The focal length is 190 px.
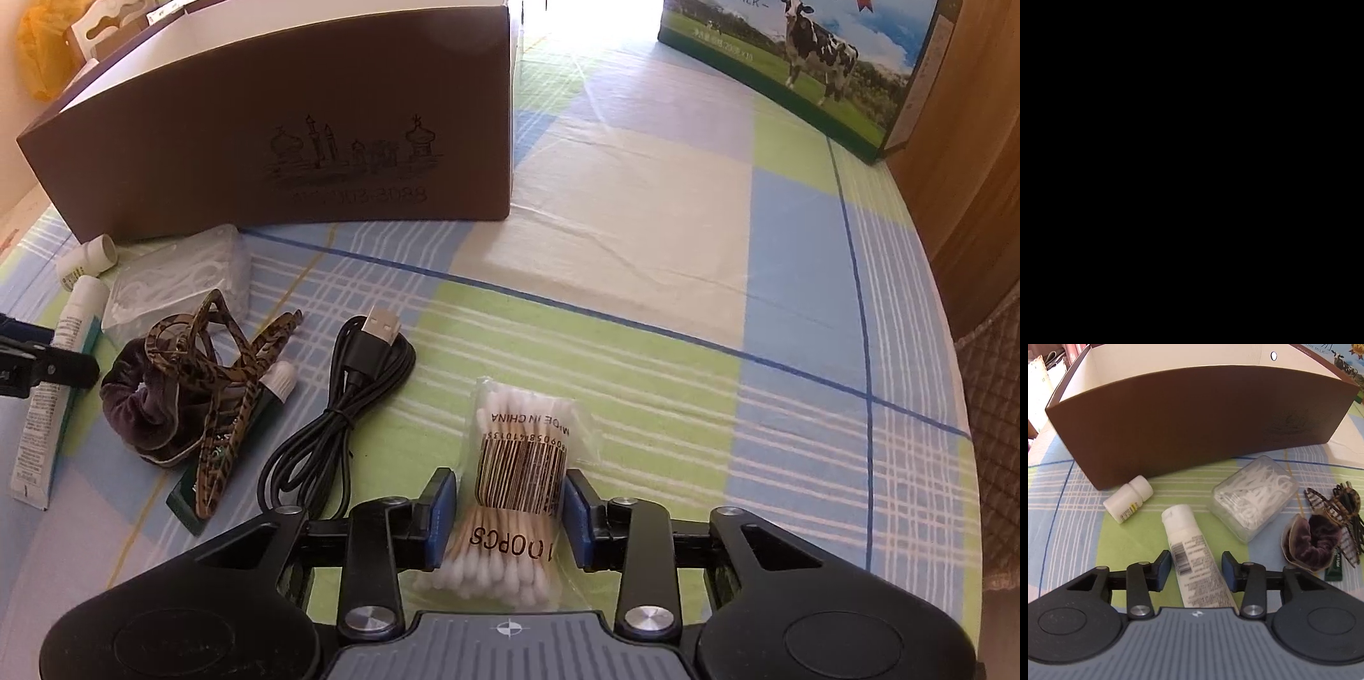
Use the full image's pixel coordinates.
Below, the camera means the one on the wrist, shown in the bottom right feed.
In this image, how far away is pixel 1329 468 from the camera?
224mm

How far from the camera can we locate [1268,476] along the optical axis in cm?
18.3

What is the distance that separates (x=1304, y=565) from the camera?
14.5 centimetres

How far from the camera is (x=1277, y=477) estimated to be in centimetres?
18.3

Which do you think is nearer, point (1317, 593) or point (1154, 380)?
point (1317, 593)

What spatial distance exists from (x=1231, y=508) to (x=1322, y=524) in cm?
8.7

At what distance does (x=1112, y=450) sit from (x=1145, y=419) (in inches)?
1.66

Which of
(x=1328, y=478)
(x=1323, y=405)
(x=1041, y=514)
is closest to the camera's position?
(x=1323, y=405)

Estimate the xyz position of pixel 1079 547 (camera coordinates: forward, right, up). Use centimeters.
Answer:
(17.3, -12.1, -3.8)

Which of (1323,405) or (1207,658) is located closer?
(1207,658)

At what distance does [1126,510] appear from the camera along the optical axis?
6.83 inches

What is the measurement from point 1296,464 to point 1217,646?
9.53 inches

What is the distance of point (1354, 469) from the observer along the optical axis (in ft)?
0.739

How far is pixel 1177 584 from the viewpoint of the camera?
16.1 cm

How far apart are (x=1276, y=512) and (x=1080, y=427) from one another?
187 millimetres

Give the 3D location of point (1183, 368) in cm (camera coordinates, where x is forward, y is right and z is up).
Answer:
(10.5, -0.9, 9.8)

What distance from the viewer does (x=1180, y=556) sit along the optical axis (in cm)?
14.4
